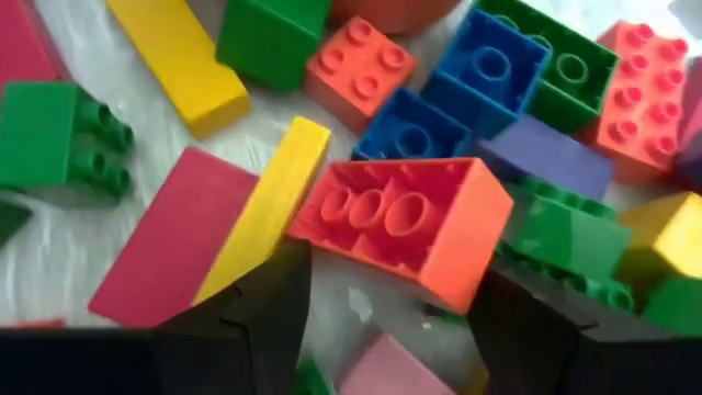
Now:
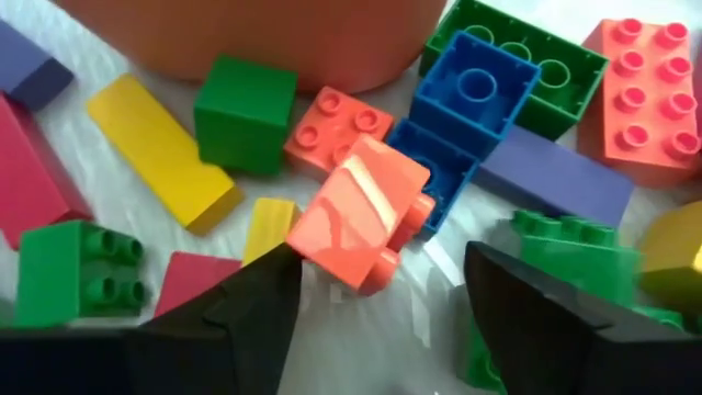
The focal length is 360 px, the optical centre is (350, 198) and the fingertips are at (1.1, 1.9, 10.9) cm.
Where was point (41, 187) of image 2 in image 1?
[25, 43]
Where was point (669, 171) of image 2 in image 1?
[646, 167]
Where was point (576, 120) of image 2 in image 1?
[594, 113]
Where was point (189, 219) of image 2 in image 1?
[191, 117]
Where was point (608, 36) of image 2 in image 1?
[622, 37]
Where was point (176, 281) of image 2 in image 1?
[180, 181]
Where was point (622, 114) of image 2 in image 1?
[620, 108]
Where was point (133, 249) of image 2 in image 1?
[125, 135]
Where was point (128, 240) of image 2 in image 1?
[120, 125]
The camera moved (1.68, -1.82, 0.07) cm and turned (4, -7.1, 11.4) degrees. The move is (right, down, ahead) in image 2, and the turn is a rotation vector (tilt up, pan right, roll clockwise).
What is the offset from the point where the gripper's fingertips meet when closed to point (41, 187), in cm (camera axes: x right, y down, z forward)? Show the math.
Match in image 1: (25, 43)
Lens distortion: small
Corrected for the turn = (25, 43) rotated by (-4, 7.1, -11.4) degrees = (85, 140)
Disparity in y = 140 - 187 = -47 px
Pixels from centre = 140 - 198 = -58 px
Depth = (focal length · move down - pixels from centre · move ahead) / disparity = (360 · (-1.82) - (-58) · 0.07) / (-47) = (-655.2 - (-4.06)) / (-47) = -651.14 / (-47) = 13.9 cm
Right of the camera ≈ -12.1 cm
Down from the camera ≈ -0.4 cm
Offset = (right, down, depth) - fingertips = (-12.1, -0.4, 13.9) - (1.1, 1.9, 10.9) = (-13.2, -2.3, 3.0) cm
Would the fingertips close on that exact spot? no
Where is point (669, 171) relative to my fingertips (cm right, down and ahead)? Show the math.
Match in image 1: (646, 167)
Lens distortion: small
Corrected for the turn = (646, 167) rotated by (-4, 7.1, -11.4) degrees = (714, 121)
Disparity in y = 121 - 171 = -50 px
Pixels from centre = 121 - 198 = -77 px
Depth = (focal length · move down - pixels from centre · move ahead) / disparity = (360 · (-1.82) - (-77) · 0.07) / (-50) = (-655.2 - (-5.39)) / (-50) = -649.81 / (-50) = 13.0 cm
Right of the camera ≈ 11.7 cm
Down from the camera ≈ -1.0 cm
Offset = (right, down, depth) - fingertips = (11.7, -1.0, 13.0) - (1.1, 1.9, 10.9) = (10.6, -2.9, 2.1) cm
Would the fingertips close on that exact spot? no
